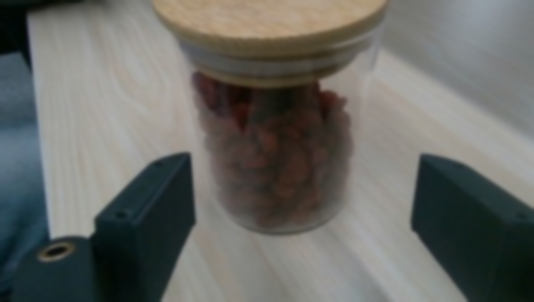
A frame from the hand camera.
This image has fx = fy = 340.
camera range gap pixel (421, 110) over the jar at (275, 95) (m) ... 0.150
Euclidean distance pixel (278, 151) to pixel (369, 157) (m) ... 0.113
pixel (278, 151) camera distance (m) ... 0.144
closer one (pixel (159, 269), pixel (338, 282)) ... pixel (159, 269)
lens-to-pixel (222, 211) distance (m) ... 0.202
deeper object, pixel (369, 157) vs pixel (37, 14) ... pixel (37, 14)
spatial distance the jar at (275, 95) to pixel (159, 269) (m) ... 0.071
